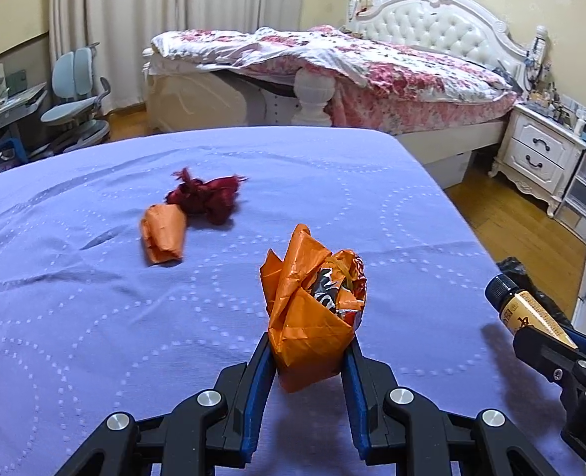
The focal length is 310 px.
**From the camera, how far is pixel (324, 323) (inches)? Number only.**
3.9

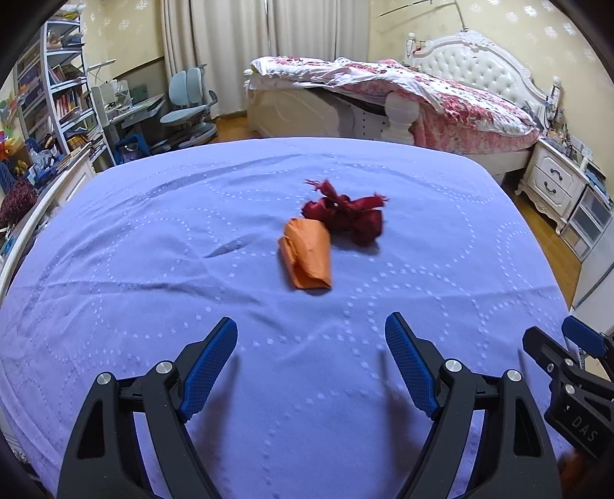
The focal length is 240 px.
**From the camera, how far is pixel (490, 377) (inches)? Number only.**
2.5

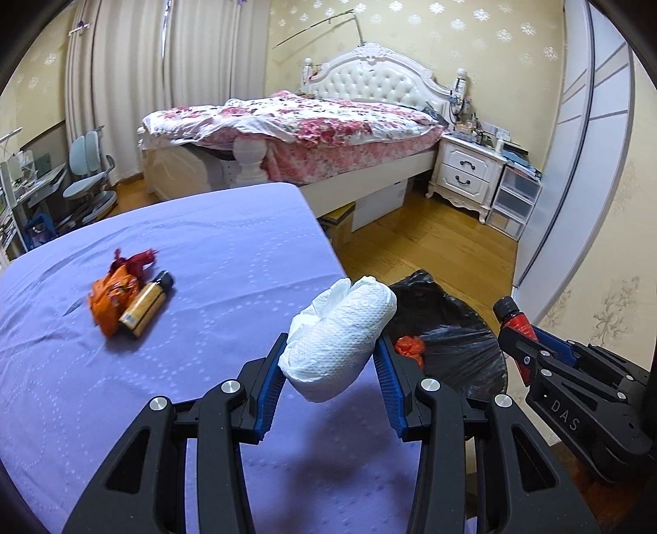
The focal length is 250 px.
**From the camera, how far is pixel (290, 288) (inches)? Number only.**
8.7

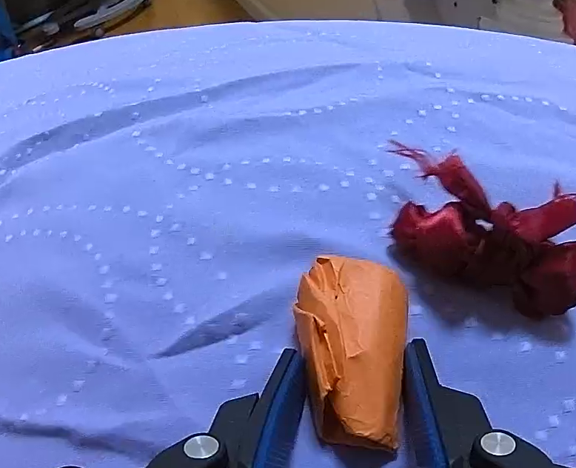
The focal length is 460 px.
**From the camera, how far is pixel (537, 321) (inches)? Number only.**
5.0

